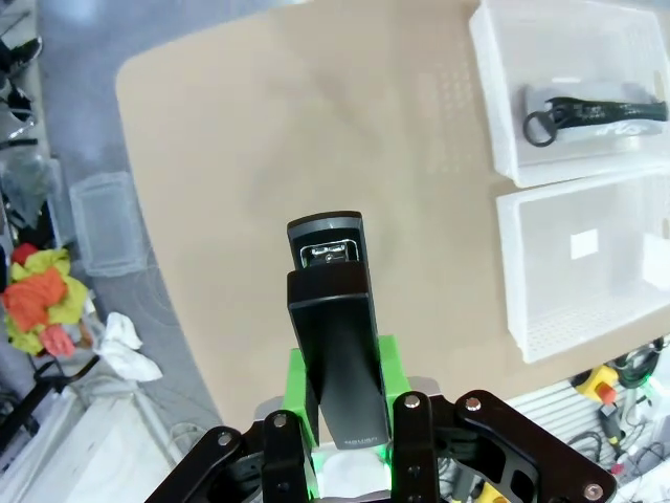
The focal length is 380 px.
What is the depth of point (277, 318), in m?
0.482
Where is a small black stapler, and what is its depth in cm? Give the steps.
Pixel: (330, 335)
Opposite edges: (296, 336), (376, 326)
Apparent size = √((376 - 296)² + (336 - 326)²) = 81 px
True size ≈ 2.6 cm
Distance = focal length · true size / apparent size = 380 · 2.6 / 81 = 12.2 cm
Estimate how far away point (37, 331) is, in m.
1.211
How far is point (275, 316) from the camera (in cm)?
48.2
